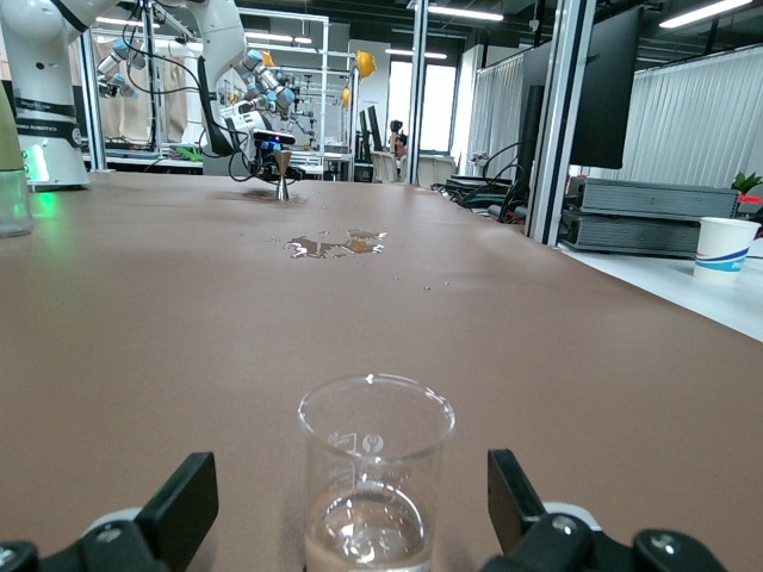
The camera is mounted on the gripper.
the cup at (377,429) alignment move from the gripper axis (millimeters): right by 8 / down by 23
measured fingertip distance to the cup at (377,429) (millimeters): 80
